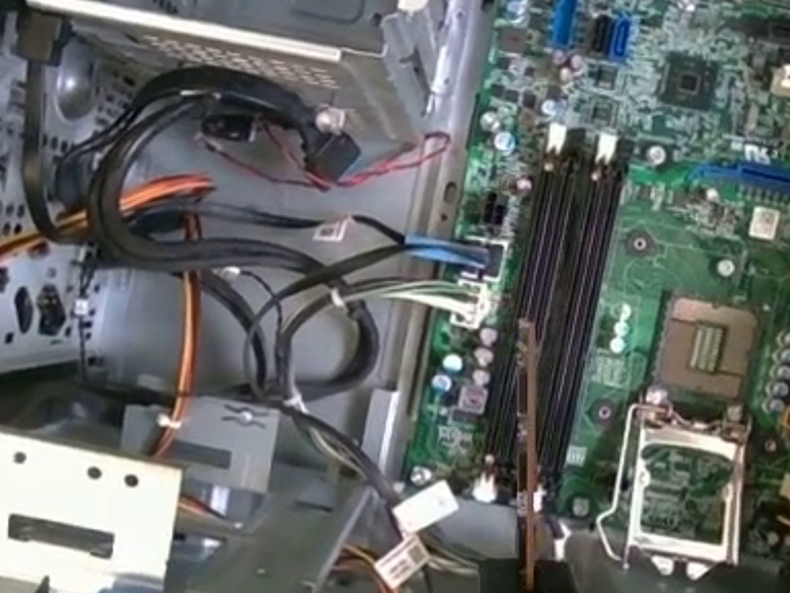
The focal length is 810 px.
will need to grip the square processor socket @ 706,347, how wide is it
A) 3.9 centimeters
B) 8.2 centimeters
A) 3.9 centimeters
